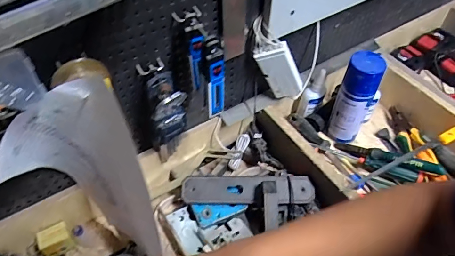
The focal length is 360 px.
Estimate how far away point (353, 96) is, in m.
0.680
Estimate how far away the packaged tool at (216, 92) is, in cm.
49.7
